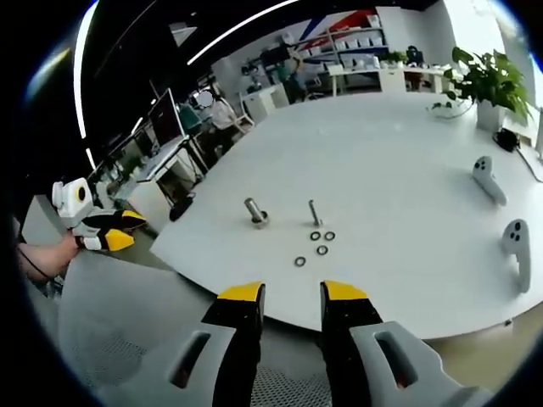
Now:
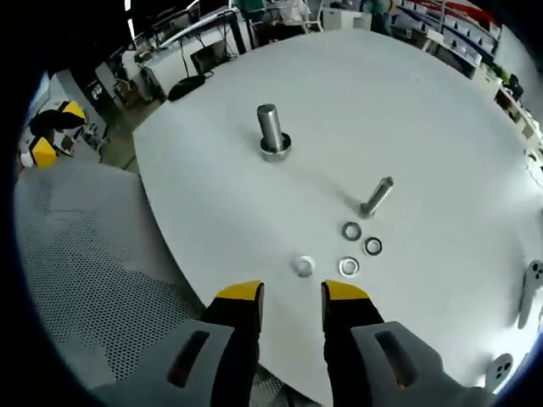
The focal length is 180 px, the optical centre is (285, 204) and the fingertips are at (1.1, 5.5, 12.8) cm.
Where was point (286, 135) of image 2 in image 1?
[263, 210]
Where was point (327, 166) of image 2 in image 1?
[290, 215]
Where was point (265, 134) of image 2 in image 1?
[253, 214]
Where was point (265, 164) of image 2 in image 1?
[259, 230]
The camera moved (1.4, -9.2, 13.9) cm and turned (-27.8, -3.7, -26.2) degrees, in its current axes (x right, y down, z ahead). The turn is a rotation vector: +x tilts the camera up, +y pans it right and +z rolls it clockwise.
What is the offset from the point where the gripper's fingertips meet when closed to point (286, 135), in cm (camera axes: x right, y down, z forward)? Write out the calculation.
Match in image 1: (263, 210)
Lens distortion: too large to triangulate
Depth ≈ 19.3 cm
Right of the camera ≈ 0.1 cm
Down from the camera ≈ -7.8 cm
From the fingertips = (right, down, depth) − fingertips = (0.1, -7.8, 19.3) − (1.1, 5.5, 12.8) = (-1.0, -13.3, 6.5) cm
Between the fingers? no
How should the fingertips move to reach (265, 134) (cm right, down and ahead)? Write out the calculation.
Match in image 1: (253, 214)
Lens distortion: too large to triangulate
Depth ≈ 16.9 cm
Right of the camera ≈ -1.9 cm
Down from the camera ≈ -6.9 cm
From the fingertips = (right, down, depth) − fingertips = (-1.9, -6.9, 16.9) − (1.1, 5.5, 12.8) = (-3.0, -12.4, 4.1) cm
Between the fingers? no
